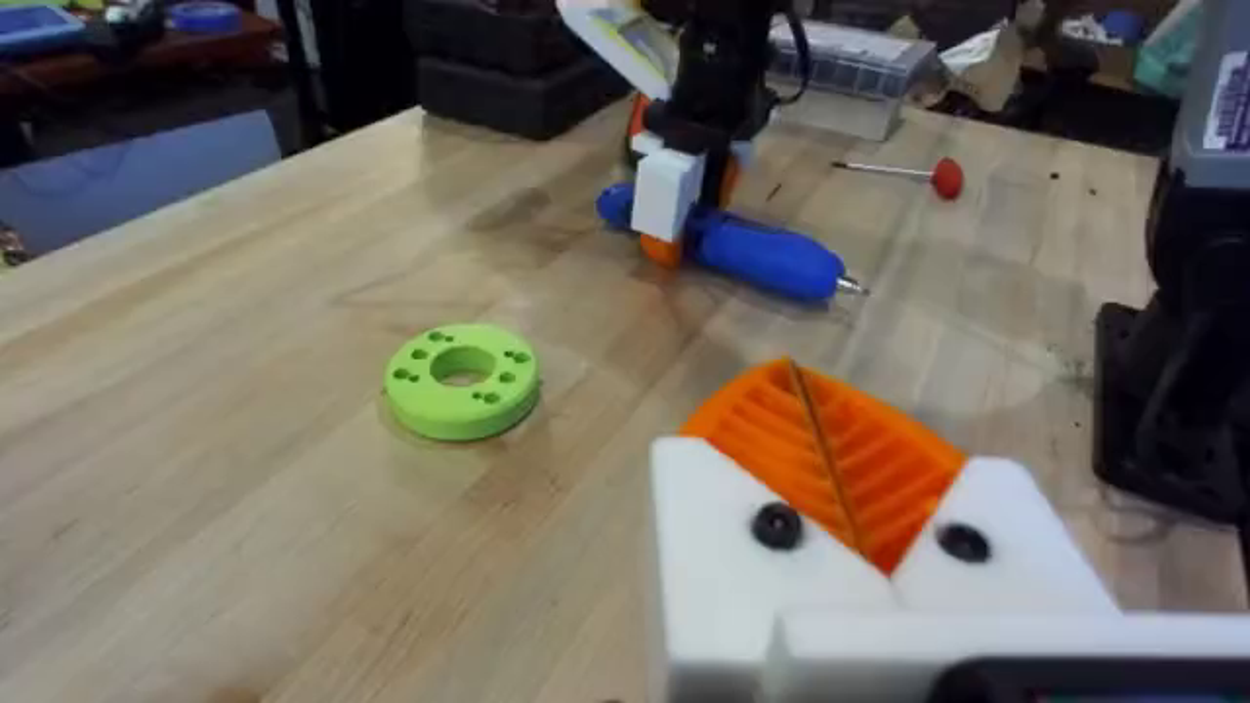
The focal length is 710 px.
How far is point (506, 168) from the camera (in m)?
0.688
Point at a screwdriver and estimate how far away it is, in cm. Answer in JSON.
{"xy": [944, 176], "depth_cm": 68.0}
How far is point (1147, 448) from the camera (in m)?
0.389
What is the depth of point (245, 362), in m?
0.442
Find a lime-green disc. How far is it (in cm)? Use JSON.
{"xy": [461, 372], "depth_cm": 43.7}
